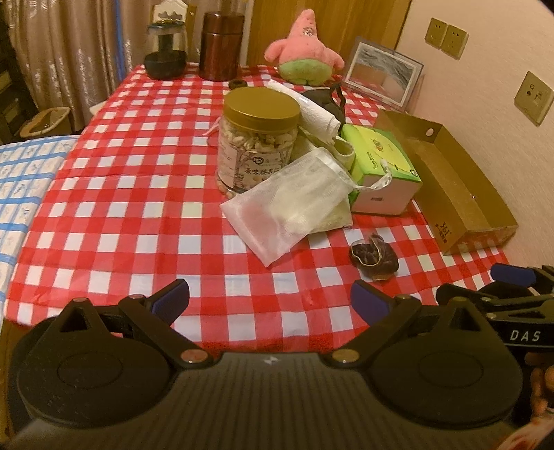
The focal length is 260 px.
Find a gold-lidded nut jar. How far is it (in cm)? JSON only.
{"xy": [258, 124], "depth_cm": 26.2}
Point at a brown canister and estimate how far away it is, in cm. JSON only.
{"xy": [222, 32], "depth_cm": 50.8}
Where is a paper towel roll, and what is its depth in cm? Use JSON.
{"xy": [316, 119], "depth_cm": 30.2}
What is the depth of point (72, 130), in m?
1.49
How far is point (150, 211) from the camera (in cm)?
31.7
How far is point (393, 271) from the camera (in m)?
0.29
